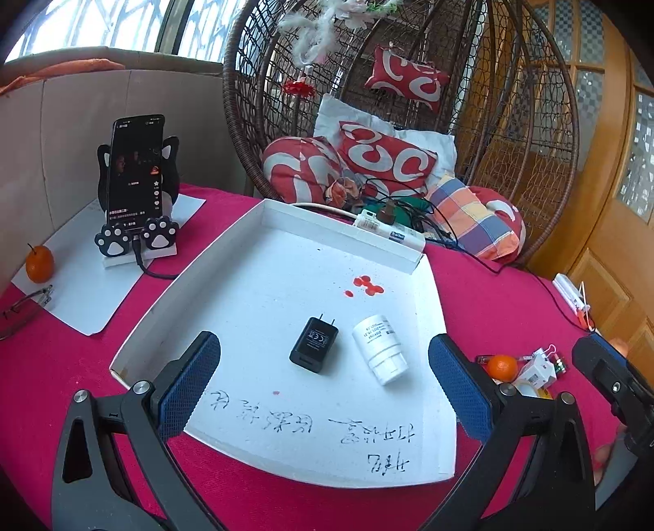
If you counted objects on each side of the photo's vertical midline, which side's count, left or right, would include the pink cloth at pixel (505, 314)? right
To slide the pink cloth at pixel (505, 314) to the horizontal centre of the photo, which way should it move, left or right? left
